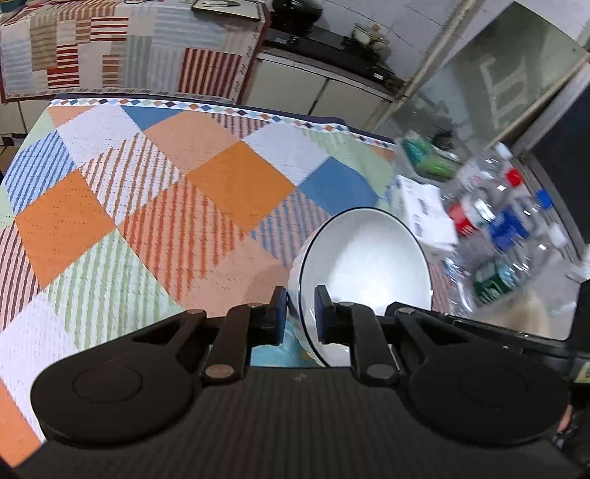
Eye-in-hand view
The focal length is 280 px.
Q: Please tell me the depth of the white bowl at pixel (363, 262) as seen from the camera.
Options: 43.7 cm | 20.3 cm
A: 20.3 cm
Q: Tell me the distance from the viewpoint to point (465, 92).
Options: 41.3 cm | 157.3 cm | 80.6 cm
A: 80.6 cm
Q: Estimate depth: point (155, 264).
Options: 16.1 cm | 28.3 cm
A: 28.3 cm
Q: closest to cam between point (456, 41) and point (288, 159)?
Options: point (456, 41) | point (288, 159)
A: point (288, 159)
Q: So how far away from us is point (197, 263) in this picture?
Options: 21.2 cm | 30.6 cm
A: 30.6 cm
